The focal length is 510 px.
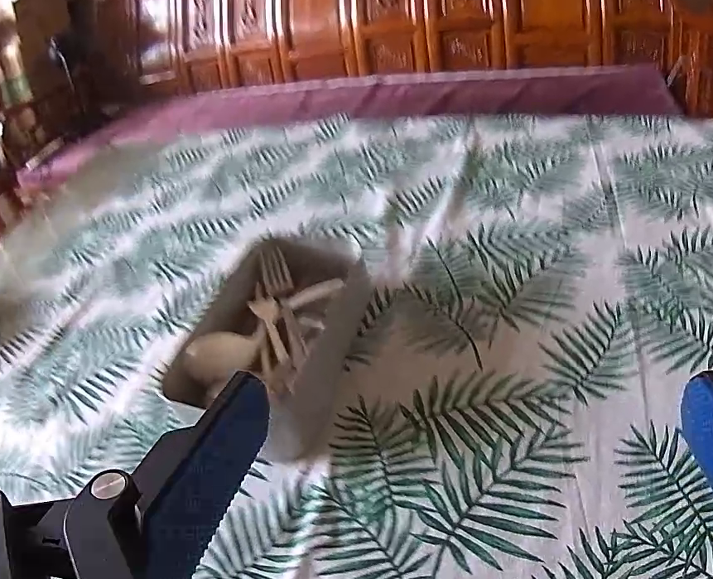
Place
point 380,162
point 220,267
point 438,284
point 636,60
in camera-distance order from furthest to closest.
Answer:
point 636,60, point 380,162, point 220,267, point 438,284

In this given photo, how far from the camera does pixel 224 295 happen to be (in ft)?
1.502

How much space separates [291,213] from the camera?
637 mm

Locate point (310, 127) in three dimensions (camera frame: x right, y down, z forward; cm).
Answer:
(-8.7, -27.6, 85.3)

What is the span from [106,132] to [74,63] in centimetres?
37.6

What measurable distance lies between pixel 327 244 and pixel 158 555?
416 millimetres

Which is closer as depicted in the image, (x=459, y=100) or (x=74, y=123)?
(x=459, y=100)

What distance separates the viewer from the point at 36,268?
2.283 feet

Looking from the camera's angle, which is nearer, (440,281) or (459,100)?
(440,281)

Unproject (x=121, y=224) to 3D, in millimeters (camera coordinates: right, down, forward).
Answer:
(-373, -90, 735)

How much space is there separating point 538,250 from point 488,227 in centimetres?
6.8

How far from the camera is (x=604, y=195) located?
523 mm

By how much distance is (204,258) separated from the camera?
60.0cm

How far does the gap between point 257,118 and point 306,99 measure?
0.146 meters

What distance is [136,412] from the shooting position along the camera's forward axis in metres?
0.434

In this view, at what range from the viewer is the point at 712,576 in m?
0.212

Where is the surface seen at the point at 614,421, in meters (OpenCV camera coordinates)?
(0.176, 0.097, 0.318)

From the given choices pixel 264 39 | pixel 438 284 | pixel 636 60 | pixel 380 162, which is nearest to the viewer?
pixel 438 284

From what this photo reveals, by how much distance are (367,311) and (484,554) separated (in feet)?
0.817

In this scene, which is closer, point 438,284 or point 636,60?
point 438,284

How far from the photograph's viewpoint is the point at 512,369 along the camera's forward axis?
1.243 feet

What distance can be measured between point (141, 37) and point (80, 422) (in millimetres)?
1751

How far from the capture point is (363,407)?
0.387 m
